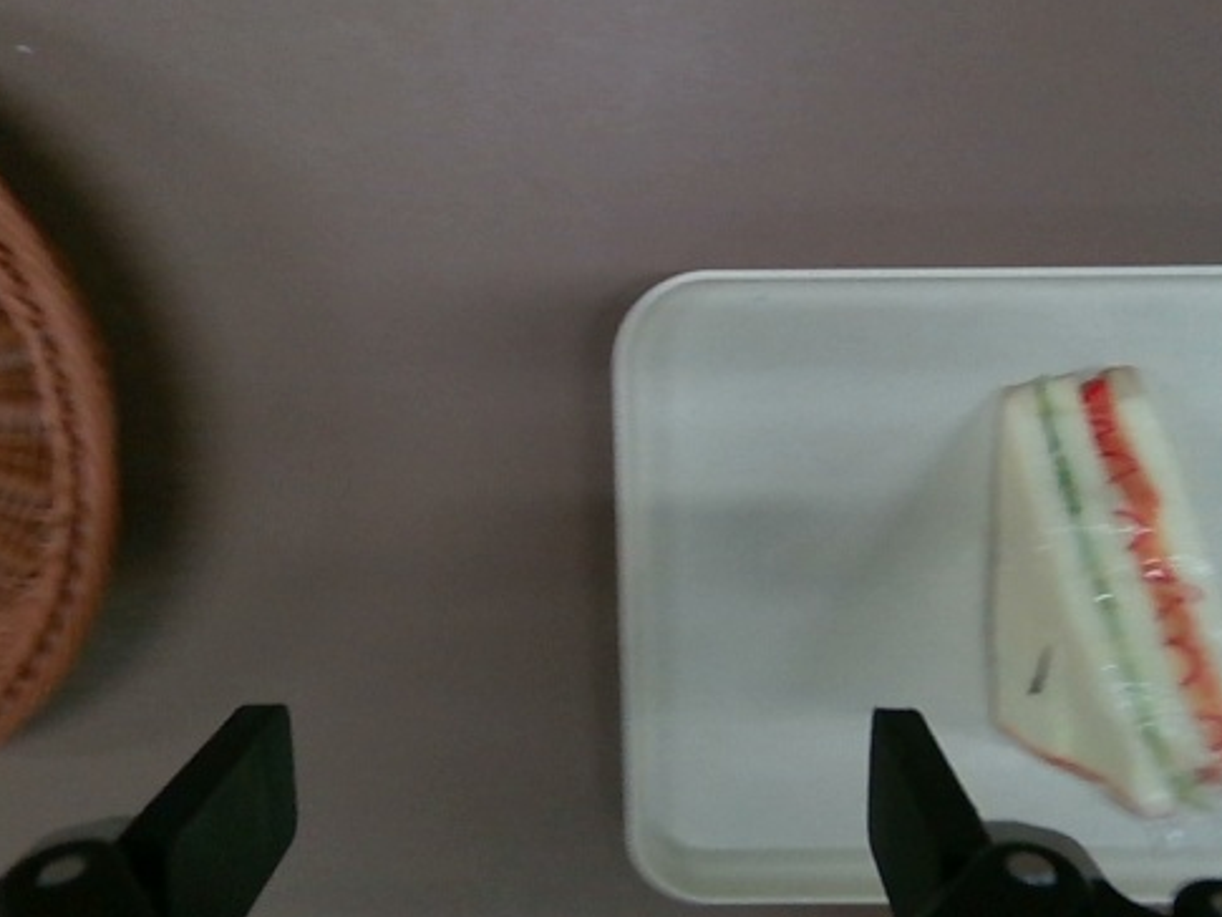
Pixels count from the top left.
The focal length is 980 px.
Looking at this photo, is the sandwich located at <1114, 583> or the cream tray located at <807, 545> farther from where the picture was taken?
The cream tray, by depth.

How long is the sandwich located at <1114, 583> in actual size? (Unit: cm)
Approximately 14.7 centimeters.

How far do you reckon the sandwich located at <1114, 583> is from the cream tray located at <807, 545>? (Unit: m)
About 0.111 meters apart.

